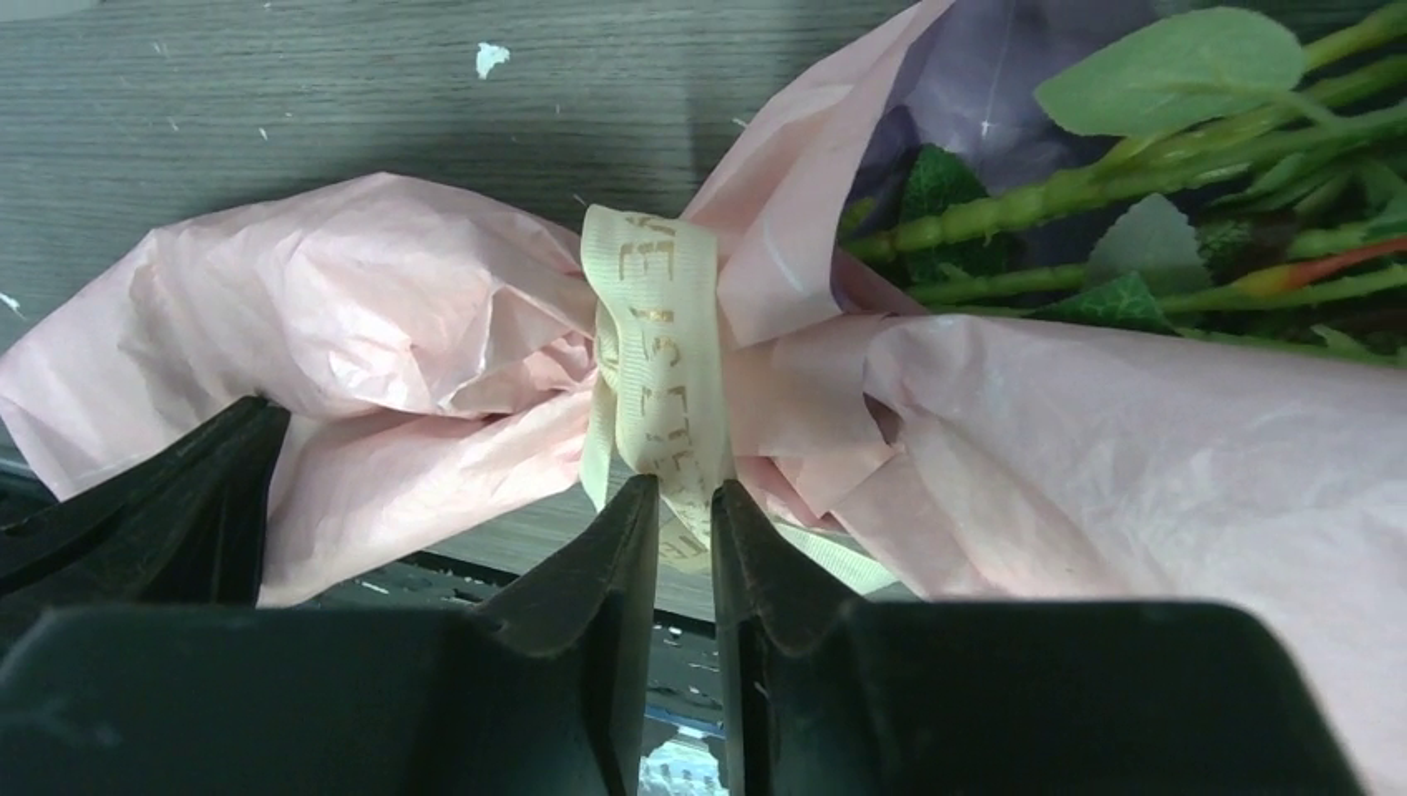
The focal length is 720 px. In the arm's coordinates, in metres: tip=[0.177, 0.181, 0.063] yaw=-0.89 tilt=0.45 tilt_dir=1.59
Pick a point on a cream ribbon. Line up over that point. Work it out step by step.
Cream ribbon: pixel (647, 256)
Spot straight below the gripper: (680, 493)
Gap right in the picture ~ -0.007 m
Gap up in the picture ~ 0.050 m
Picture right, in the arm's axes = (cos(yaw), sin(yaw)) = (cos(-0.89), sin(-0.89)) = (0.629, -0.777)
Picture up, in the arm's axes = (-sin(yaw), cos(yaw)) = (0.777, 0.629)
Move = gap right * picture right + gap up * picture up = -0.007 * (0.629, -0.777) + 0.050 * (0.777, 0.629) = (0.034, 0.037) m
Goal = tip + move = (0.177, 0.181) + (0.034, 0.037) = (0.211, 0.218) m
Distance to move = sqrt(0.034**2 + 0.037**2) = 0.050 m
Lined up already (within 0.02 m)? 0.050 >= 0.02, so no
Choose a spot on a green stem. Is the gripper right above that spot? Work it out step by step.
Green stem: pixel (1082, 189)
Spot straight below the gripper: (680, 493)
Gap right in the picture ~ 0.060 m
Gap up in the picture ~ 0.063 m
Picture right, in the arm's axes = (cos(yaw), sin(yaw)) = (cos(-0.89), sin(-0.89)) = (0.629, -0.777)
Picture up, in the arm's axes = (-sin(yaw), cos(yaw)) = (0.777, 0.629)
Move = gap right * picture right + gap up * picture up = 0.060 * (0.629, -0.777) + 0.063 * (0.777, 0.629) = (0.087, -0.007) m
Goal = tip + move = (0.177, 0.181) + (0.087, -0.007) = (0.264, 0.174) m
Distance to move = sqrt(0.087**2 + (-0.007)**2) = 0.087 m
Lined up (within 0.02 m)? 0.087 >= 0.02, so no
